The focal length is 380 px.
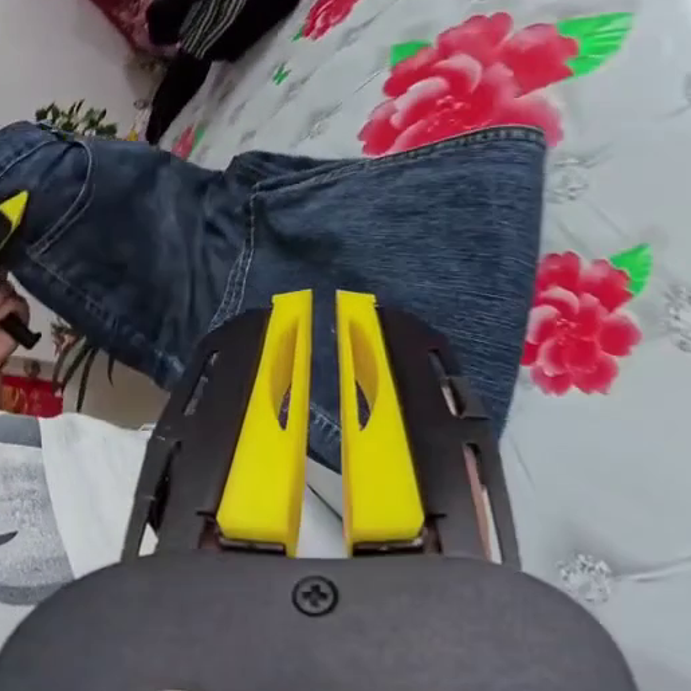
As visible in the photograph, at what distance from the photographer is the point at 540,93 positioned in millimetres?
205

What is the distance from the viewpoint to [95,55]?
0.990m

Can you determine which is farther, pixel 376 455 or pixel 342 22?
pixel 342 22

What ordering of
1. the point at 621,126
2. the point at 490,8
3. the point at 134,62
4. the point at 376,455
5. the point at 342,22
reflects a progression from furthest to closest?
the point at 134,62, the point at 342,22, the point at 490,8, the point at 621,126, the point at 376,455

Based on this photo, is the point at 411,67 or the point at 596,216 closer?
the point at 596,216

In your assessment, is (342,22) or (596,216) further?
(342,22)

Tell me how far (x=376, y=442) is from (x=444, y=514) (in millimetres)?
20

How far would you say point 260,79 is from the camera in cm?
52.7

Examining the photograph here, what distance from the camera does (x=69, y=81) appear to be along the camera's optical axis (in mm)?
974

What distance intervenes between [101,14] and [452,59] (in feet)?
5.313

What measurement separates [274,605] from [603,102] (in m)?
0.282

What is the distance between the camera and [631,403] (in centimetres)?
16.0

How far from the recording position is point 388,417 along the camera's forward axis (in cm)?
8.1

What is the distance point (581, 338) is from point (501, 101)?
177 mm

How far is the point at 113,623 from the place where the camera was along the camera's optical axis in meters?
0.039

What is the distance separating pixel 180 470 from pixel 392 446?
42 millimetres

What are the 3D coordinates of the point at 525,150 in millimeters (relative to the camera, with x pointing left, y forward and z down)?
(-117, 205, -118)

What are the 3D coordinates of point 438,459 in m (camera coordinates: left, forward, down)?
(-0.019, 0.073, 0.023)

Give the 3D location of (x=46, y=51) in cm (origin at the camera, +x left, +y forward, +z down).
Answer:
(112.3, 85.7, -110.7)

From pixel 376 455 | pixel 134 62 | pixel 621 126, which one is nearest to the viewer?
pixel 376 455

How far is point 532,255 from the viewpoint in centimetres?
20.4

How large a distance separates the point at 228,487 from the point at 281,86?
0.577 metres

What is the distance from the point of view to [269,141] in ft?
1.500
